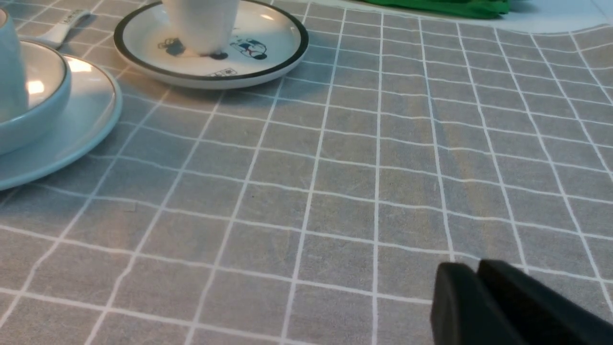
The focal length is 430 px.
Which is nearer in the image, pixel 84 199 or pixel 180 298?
pixel 180 298

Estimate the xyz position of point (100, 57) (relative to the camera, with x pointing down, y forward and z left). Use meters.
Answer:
(-0.119, 0.423, 0.208)

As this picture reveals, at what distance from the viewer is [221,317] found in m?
0.24

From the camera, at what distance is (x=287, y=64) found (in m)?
0.41

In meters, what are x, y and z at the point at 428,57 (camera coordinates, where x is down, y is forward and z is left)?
(-0.138, 0.490, -0.128)

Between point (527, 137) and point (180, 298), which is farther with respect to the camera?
point (527, 137)

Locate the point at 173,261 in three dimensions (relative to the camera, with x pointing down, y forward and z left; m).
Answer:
(0.049, 0.262, 0.085)

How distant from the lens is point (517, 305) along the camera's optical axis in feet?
0.30

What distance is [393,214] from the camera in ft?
1.01

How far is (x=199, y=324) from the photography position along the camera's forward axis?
0.23 m

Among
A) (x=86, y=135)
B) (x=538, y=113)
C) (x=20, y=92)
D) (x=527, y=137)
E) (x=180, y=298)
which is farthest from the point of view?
(x=538, y=113)

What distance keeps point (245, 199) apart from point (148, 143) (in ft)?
0.32

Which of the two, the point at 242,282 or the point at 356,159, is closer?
the point at 242,282

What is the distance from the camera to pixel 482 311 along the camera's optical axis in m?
0.09

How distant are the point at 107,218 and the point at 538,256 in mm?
284

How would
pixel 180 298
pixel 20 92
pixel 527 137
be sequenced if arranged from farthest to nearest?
pixel 527 137 → pixel 20 92 → pixel 180 298

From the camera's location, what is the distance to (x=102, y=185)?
11.89 inches

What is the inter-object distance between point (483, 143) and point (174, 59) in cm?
30.1

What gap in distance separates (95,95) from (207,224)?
155 millimetres

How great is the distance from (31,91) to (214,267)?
0.18 meters

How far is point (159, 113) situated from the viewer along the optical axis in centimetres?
36.9

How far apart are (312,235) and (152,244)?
100mm

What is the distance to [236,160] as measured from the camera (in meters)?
0.33
